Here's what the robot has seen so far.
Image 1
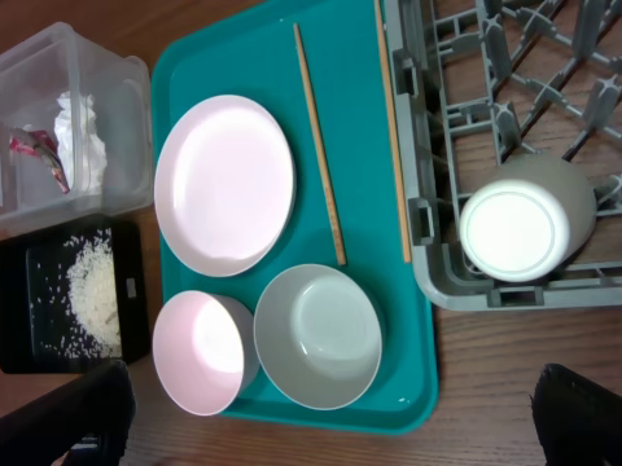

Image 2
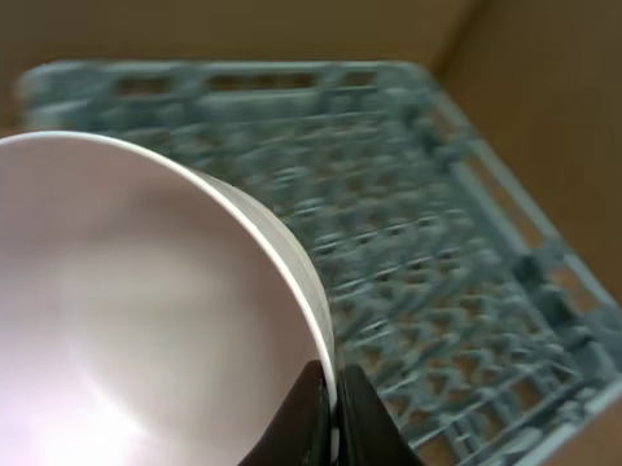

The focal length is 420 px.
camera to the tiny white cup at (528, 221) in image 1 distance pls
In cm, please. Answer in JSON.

{"answer_cm": 21.4}

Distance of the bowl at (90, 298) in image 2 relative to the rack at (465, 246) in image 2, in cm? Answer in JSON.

{"answer_cm": 45.3}

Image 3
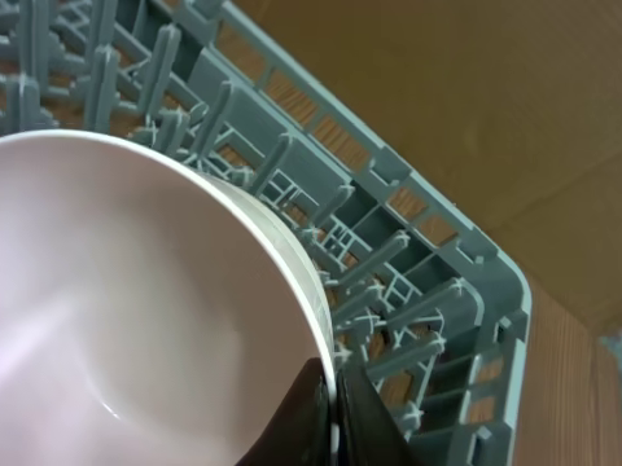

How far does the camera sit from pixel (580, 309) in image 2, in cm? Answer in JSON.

{"answer_cm": 46.9}

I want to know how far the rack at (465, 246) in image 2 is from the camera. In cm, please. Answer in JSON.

{"answer_cm": 51.0}

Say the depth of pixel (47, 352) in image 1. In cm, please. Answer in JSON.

{"answer_cm": 62.1}

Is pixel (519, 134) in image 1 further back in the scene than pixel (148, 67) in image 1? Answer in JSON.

{"answer": false}

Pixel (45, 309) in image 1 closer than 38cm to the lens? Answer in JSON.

{"answer": false}

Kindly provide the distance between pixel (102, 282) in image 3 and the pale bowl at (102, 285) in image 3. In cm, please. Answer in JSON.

{"answer_cm": 0.1}

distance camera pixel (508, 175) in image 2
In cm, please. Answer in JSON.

{"answer_cm": 53.4}

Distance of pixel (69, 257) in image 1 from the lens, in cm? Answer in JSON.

{"answer_cm": 59.6}

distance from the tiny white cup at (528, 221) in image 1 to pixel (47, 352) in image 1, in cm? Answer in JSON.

{"answer_cm": 66.4}

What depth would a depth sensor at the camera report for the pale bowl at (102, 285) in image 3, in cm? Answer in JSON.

{"answer_cm": 14.1}

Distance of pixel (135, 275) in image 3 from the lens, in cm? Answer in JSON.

{"answer_cm": 14.1}

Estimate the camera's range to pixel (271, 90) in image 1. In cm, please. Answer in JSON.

{"answer_cm": 43.1}

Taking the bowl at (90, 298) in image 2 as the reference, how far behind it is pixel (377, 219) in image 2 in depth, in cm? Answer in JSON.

{"answer_cm": 35.8}

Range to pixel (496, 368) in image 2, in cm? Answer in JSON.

{"answer_cm": 44.1}

